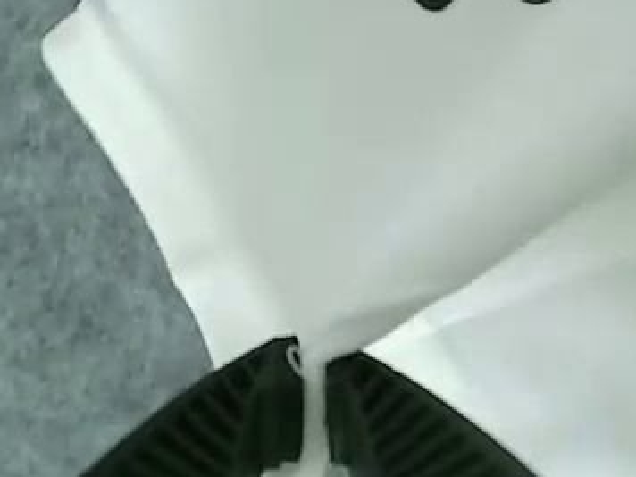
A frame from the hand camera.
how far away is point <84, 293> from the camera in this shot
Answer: 7.9 in
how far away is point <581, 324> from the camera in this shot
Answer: 6.2 in
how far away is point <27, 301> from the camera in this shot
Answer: 8.1 in
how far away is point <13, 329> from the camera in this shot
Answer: 8.2 in
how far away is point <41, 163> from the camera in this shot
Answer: 7.7 in
